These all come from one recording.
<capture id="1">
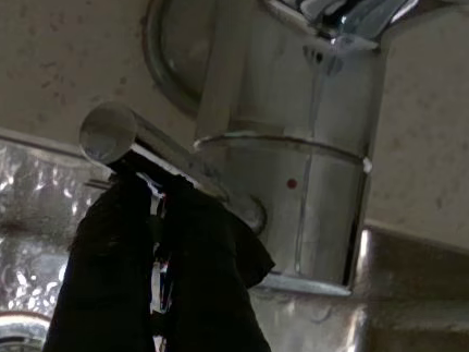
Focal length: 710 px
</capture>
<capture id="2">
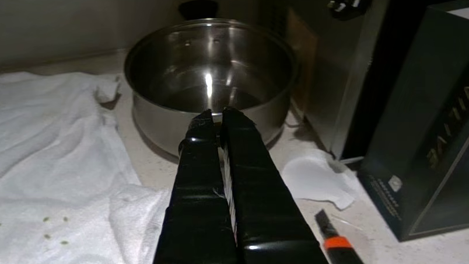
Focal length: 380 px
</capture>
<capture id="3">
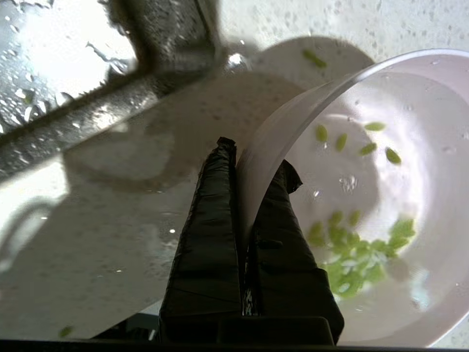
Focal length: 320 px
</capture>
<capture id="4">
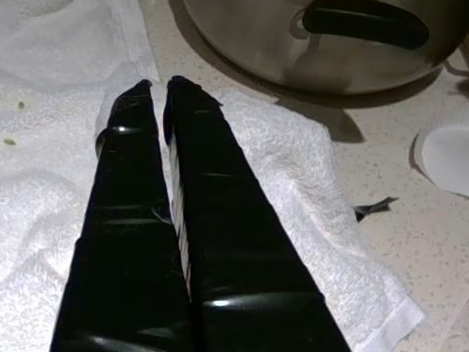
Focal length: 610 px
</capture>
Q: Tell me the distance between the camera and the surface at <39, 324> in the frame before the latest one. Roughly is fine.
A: It's about 17 cm away.
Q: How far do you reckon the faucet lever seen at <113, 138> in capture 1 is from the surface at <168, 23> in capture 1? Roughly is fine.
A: Roughly 12 cm.
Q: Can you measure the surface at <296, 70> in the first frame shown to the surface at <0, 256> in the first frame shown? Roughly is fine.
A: Around 29 cm, point to point.
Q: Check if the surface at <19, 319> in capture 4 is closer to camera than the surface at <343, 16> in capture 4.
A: yep
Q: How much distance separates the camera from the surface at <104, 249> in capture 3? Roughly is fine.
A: It's 18 cm away.
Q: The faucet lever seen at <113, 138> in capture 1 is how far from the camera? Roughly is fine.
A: Approximately 13 cm.
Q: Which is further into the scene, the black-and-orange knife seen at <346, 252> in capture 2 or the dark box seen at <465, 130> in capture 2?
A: The black-and-orange knife is farther.
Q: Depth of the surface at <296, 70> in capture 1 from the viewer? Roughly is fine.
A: Approximately 17 cm.
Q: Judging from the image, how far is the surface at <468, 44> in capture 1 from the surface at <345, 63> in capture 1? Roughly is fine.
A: Best guess: 15 cm.
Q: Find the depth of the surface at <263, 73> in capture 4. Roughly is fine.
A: The depth is 48 cm.
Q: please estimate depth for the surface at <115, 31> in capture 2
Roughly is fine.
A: Estimated at 69 cm.
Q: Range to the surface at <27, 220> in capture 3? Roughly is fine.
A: The depth is 16 cm.
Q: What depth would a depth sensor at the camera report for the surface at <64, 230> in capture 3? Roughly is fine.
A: Roughly 17 cm from the viewpoint.
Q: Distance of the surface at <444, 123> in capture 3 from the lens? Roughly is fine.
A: Its depth is about 16 cm.
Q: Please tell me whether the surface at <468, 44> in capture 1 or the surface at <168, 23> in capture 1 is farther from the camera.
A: I'd go with the surface at <468, 44> in capture 1.
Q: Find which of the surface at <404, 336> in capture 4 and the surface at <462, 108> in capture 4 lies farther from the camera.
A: I'd go with the surface at <462, 108> in capture 4.
